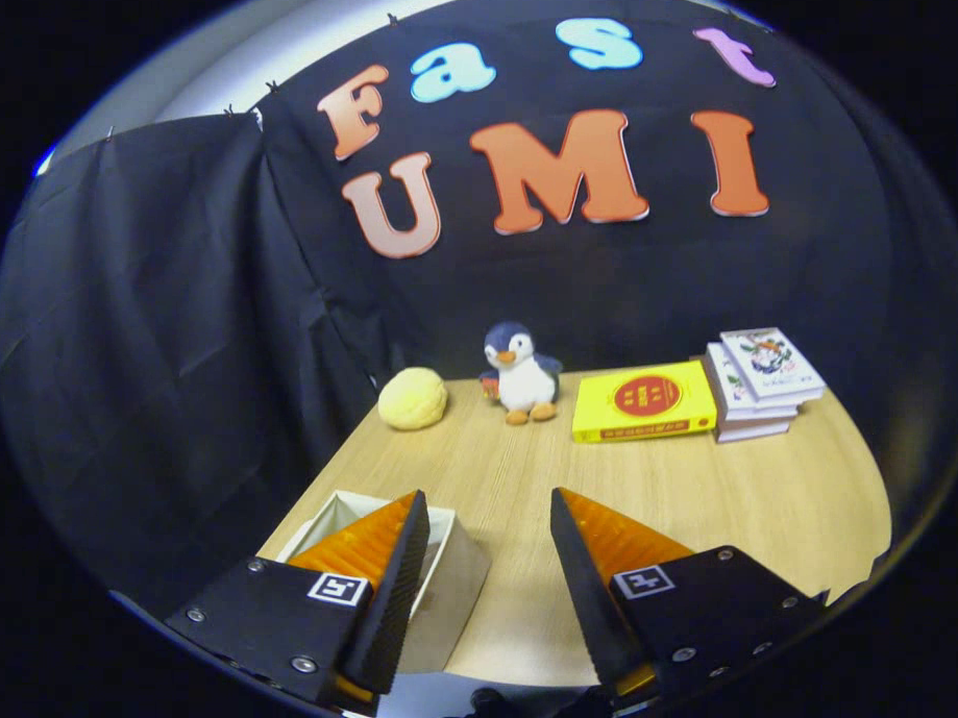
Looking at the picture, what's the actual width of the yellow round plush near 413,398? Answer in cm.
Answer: 16.2 centimetres
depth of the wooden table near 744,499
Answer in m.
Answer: 0.370 metres
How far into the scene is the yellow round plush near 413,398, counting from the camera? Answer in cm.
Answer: 74.8 centimetres
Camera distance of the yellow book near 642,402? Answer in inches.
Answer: 23.4 inches
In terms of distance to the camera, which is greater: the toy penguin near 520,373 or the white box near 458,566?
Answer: The toy penguin
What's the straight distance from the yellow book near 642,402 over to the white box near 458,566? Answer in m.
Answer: 0.463 metres
